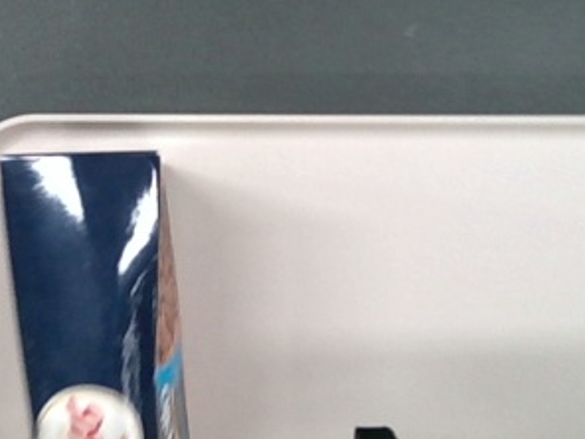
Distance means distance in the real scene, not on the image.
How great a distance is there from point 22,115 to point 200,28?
79 mm

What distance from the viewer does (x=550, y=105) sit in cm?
33.6

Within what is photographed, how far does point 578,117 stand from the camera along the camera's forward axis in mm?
331

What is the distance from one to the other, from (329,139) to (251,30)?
0.054 m

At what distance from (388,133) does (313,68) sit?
0.040 meters

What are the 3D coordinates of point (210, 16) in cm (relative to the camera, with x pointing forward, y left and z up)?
(30.5, 3.3, 8.2)

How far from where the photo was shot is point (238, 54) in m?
0.308

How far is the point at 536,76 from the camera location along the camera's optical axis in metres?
0.334

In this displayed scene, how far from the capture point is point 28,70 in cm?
29.1

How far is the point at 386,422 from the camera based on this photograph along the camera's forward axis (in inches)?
12.83

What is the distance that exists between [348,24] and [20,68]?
0.440 feet

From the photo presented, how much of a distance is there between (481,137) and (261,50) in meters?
0.095

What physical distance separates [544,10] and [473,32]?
0.032m

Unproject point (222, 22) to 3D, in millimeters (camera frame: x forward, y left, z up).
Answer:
(306, 29, 80)

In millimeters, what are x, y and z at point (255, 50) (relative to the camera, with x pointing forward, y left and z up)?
(310, 15, 69)

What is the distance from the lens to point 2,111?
288 millimetres

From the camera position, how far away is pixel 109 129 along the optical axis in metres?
0.290

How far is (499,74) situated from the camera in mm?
331
